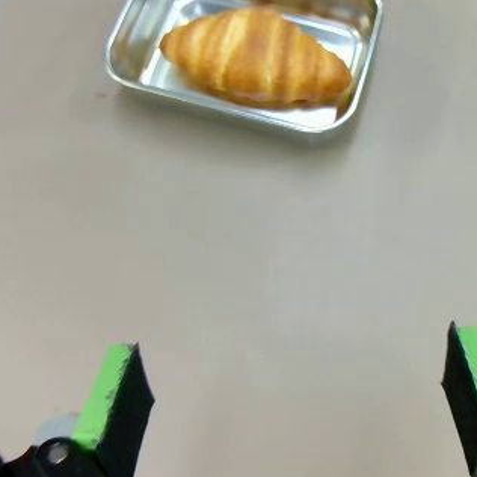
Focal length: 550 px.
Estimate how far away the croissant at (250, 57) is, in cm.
41.7
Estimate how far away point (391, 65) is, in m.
0.425
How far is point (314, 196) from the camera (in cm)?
39.7
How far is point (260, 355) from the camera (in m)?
0.369
